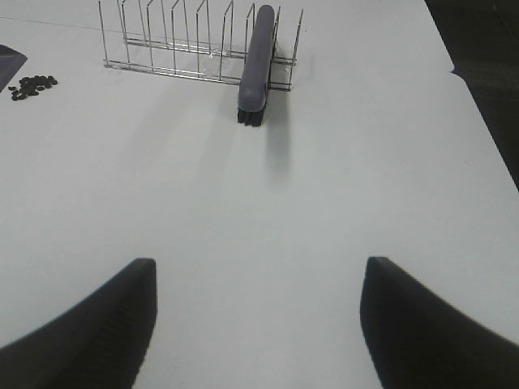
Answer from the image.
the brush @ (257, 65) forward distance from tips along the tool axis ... 39 centimetres
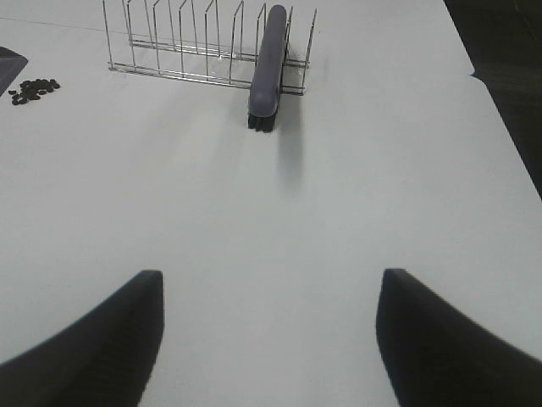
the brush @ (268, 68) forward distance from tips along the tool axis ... 39 centimetres
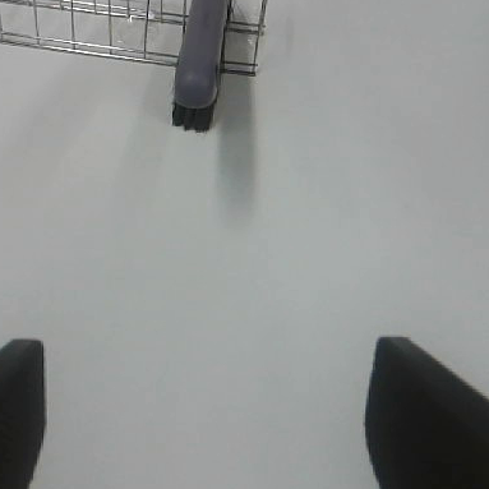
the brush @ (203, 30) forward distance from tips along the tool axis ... 39 centimetres
